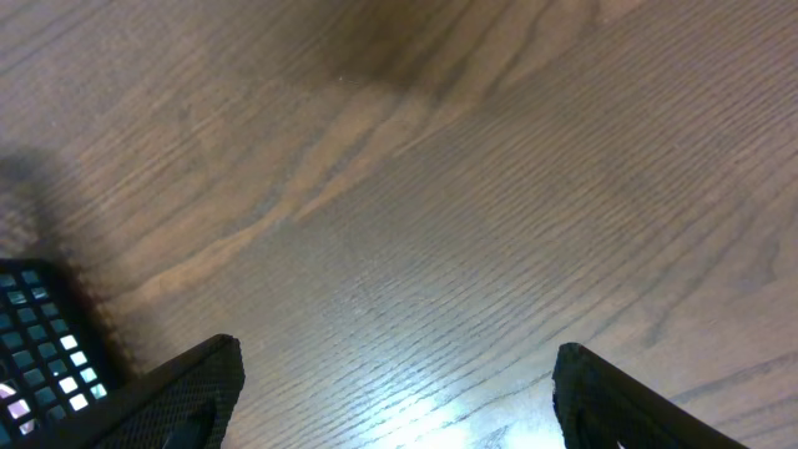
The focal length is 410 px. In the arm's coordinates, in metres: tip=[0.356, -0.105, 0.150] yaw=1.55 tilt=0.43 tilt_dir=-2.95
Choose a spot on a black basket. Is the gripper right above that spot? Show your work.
Black basket: pixel (59, 373)
Spot straight below the gripper: (420, 275)
Error right in the image ≈ -0.212 m
Error up in the image ≈ -0.057 m
Image right, in the arm's axes = (cos(yaw), sin(yaw)) = (cos(1.55), sin(1.55)) = (0.021, 1.000)
Image up, in the arm's axes = (-sin(yaw), cos(yaw)) = (-1.000, 0.021)
Move = error right * image right + error up * image up = -0.212 * (0.021, 1.000) + (-0.057) * (-1.000, 0.021) = (0.053, -0.213) m
Target = tip + move = (0.356, -0.105) + (0.053, -0.213) = (0.409, -0.318) m
Length of the move = sqrt(0.053^2 + (-0.213)^2) = 0.219 m
Lined up (within 0.02 m)? 0.219 >= 0.02, so no
